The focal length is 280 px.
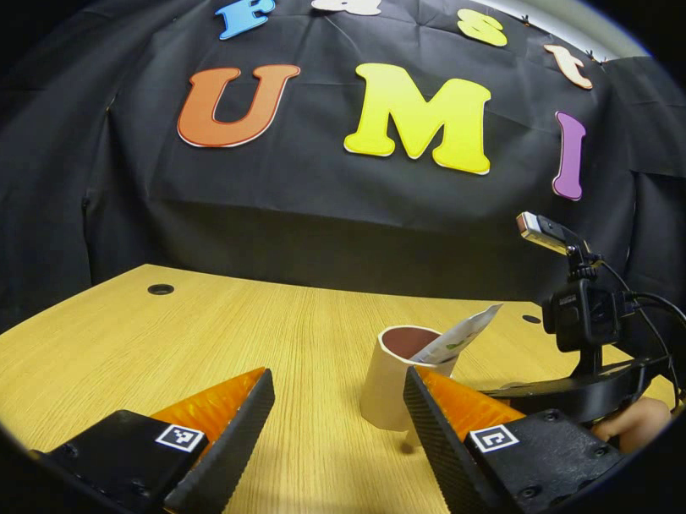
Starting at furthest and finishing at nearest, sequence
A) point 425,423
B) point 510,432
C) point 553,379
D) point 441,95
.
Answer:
point 441,95, point 553,379, point 425,423, point 510,432

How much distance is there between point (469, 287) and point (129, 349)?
693 mm

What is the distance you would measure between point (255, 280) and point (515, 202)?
66.6cm

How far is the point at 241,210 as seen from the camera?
54.5 centimetres

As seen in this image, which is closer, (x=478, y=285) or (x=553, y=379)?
(x=553, y=379)

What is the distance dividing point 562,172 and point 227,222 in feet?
2.88

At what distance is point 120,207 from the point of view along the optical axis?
509mm

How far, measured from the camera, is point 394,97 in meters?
0.52

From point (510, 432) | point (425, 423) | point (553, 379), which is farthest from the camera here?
point (553, 379)

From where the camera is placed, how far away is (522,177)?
21.74 inches

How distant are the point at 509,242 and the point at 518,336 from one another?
283 millimetres

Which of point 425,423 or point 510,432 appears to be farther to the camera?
point 425,423

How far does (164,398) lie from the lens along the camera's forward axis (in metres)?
0.18

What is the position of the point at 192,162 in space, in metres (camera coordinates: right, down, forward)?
(-0.344, -0.248, 0.517)

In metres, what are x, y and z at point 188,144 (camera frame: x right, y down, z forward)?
(-0.362, -0.301, 0.510)

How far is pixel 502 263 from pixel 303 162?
1.823 ft

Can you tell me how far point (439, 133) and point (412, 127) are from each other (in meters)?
0.07

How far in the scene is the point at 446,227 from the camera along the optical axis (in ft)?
1.88

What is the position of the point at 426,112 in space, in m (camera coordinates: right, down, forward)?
(0.192, -0.383, 0.523)

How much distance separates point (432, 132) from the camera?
20.93 inches

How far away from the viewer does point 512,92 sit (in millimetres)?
519

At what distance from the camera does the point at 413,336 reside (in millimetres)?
244

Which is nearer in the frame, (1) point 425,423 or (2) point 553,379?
(1) point 425,423
